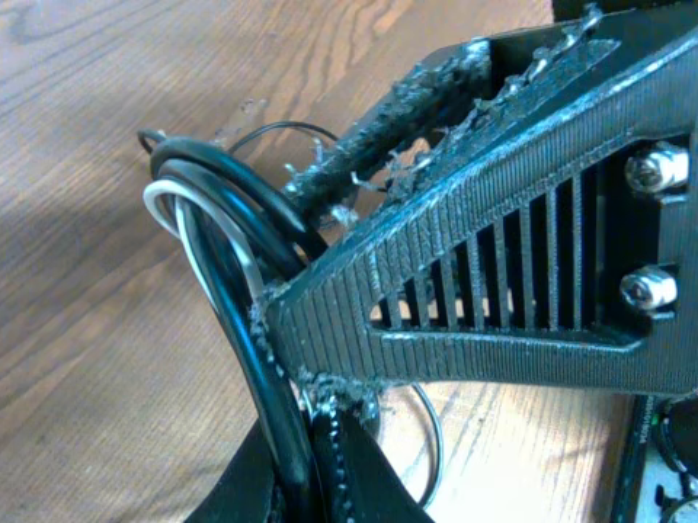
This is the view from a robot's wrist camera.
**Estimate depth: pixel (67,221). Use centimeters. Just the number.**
35.0

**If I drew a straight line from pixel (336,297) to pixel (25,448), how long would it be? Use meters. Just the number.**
0.306

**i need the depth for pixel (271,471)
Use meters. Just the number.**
0.068

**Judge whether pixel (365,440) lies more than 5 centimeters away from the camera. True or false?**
True.

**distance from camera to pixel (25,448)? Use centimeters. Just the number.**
27.6

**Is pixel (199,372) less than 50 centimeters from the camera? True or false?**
True.

